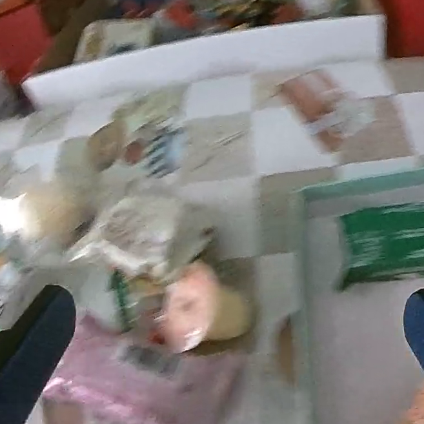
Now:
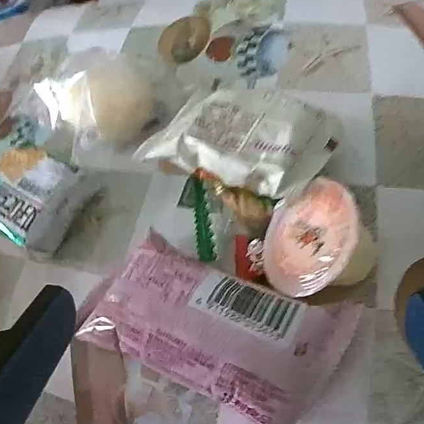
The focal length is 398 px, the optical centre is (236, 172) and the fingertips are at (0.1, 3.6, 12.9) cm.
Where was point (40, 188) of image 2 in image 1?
[4, 287]
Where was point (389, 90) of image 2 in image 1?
[271, 168]
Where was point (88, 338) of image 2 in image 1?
[54, 393]
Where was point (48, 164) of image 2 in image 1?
[7, 268]
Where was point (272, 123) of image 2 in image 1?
[157, 224]
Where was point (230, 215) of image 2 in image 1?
[141, 294]
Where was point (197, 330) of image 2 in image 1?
[117, 380]
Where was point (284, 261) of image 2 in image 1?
[174, 326]
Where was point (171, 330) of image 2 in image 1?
[102, 381]
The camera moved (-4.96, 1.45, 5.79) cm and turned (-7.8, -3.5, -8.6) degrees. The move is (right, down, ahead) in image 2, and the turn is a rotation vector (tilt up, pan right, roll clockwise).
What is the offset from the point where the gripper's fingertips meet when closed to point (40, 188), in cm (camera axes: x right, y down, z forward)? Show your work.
Same point in image 1: (4, 287)
Lens distortion: too large to triangulate
Estimated depth ≈ 19.6 cm
Right of the camera ≈ -10.6 cm
Down from the camera ≈ 0.8 cm
From the fingertips = (right, down, depth) − fingertips = (-10.6, 0.8, 19.6) − (0.1, 3.6, 12.9) = (-10.7, -2.8, 6.7) cm
Between the fingers? no
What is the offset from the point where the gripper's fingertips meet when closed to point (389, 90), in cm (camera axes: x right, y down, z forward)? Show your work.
Same point in image 1: (271, 168)
Lens distortion: too large to triangulate
Estimated depth ≈ 23.3 cm
Right of the camera ≈ 9.6 cm
Down from the camera ≈ -5.2 cm
From the fingertips = (right, down, depth) − fingertips = (9.6, -5.2, 23.3) − (0.1, 3.6, 12.9) = (9.5, -8.8, 10.4) cm
Between the fingers? no
